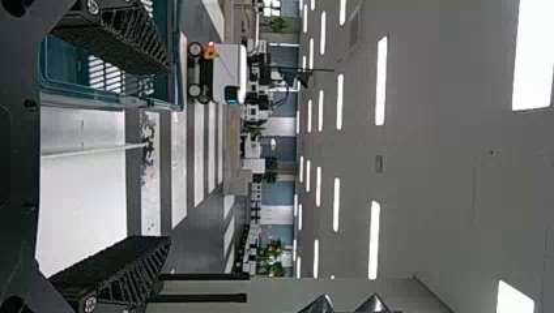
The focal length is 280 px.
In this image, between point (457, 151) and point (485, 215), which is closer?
point (485, 215)

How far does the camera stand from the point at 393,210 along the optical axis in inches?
145.09

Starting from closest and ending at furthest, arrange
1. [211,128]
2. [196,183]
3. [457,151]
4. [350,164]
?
[457,151] → [196,183] → [211,128] → [350,164]

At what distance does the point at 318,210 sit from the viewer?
8544mm

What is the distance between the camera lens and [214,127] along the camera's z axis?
17.634 feet

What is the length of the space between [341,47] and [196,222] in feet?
15.965

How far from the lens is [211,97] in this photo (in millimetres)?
3681

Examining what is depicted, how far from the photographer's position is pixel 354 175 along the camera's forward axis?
17.641ft

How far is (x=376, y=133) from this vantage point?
4.313 meters

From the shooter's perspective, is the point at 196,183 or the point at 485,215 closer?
the point at 485,215

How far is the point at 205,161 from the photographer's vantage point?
468.9cm

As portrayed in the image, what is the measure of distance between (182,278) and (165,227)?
56.3 cm

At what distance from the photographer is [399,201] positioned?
353.0 cm

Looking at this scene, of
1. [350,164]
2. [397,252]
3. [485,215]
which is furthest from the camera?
[350,164]

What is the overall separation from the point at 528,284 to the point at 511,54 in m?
1.525

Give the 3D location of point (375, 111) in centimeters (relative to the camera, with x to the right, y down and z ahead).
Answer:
(152.1, -67.7, 437.1)

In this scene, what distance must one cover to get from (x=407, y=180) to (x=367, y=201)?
132.8cm

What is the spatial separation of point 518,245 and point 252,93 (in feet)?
26.046

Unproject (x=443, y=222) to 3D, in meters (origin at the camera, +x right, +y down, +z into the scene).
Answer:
(1.562, 0.633, 2.641)

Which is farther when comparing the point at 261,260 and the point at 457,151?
the point at 261,260

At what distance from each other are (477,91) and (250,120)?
7767 millimetres

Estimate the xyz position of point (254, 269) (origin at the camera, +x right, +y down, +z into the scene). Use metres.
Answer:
(-0.722, 3.594, 8.871)

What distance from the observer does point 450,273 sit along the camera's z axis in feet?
8.284
